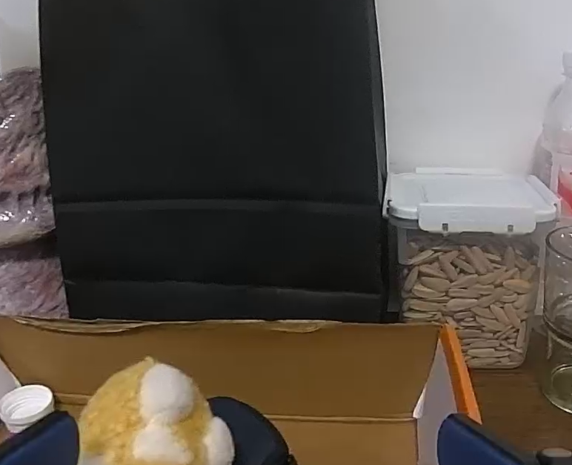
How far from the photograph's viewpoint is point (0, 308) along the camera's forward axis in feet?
1.55

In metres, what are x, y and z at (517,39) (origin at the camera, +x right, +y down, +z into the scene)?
(0.190, -0.161, 0.406)

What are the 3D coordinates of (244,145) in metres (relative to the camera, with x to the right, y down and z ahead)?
(-0.028, -0.059, 0.372)

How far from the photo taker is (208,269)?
406mm

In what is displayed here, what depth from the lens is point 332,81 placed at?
336 millimetres

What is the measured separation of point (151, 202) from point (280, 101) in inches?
4.89

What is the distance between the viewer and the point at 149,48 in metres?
0.37

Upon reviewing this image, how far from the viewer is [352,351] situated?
0.32m

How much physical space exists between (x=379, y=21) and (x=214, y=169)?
0.618 feet

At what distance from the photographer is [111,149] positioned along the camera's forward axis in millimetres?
396

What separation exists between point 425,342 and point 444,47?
249 mm

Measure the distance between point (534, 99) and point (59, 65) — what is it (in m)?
0.38

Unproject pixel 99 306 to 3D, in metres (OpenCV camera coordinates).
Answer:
(-0.153, 0.059, 0.431)

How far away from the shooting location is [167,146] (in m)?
0.39

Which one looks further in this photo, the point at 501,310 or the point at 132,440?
the point at 501,310

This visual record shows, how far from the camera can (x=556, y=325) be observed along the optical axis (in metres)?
0.33

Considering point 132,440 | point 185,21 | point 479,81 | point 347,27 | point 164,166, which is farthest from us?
point 479,81

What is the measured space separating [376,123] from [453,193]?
77 mm

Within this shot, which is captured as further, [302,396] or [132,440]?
[302,396]

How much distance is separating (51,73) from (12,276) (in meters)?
0.19

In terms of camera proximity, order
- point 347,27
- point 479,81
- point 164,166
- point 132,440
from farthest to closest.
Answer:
1. point 479,81
2. point 164,166
3. point 347,27
4. point 132,440

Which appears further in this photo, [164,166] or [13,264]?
[13,264]

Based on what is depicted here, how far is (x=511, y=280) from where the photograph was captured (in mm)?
356
